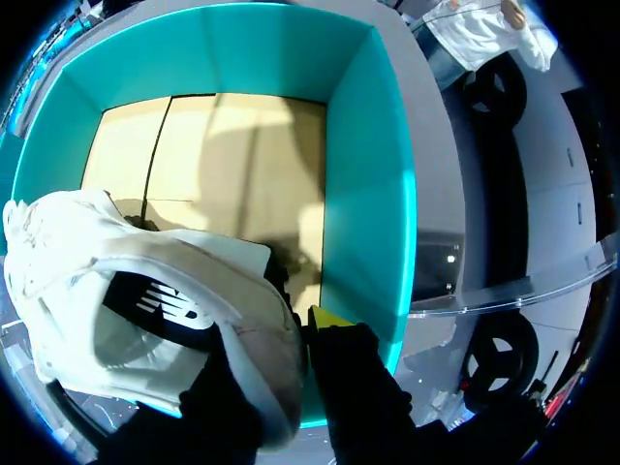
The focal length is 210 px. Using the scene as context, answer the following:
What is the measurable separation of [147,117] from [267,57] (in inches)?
6.96

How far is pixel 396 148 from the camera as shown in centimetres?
10.2

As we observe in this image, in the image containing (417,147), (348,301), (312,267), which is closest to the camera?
(348,301)

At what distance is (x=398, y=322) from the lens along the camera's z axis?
91mm

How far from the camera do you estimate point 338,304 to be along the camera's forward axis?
0.168m

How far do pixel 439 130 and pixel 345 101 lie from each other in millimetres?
248

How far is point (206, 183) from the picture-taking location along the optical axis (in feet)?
0.659

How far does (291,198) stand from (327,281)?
0.096m

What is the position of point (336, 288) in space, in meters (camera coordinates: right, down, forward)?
(0.029, 0.050, 0.176)

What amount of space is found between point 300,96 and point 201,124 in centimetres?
12.7

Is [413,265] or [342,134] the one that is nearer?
[413,265]

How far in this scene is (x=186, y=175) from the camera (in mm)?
196

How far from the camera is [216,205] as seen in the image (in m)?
0.203

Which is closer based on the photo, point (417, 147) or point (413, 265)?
point (413, 265)

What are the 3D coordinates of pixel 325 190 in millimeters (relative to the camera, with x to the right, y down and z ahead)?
(25, -47, 227)

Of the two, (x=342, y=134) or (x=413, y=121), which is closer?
(x=342, y=134)

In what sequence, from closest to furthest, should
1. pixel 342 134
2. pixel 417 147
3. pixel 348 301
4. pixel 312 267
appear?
pixel 348 301 < pixel 342 134 < pixel 312 267 < pixel 417 147

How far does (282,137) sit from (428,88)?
1.173 ft

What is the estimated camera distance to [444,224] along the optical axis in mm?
275

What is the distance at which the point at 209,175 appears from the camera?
20.2cm

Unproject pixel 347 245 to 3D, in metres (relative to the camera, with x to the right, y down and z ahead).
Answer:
(0.035, 0.011, 0.163)

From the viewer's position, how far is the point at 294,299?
215mm

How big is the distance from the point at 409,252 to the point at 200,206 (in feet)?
0.651
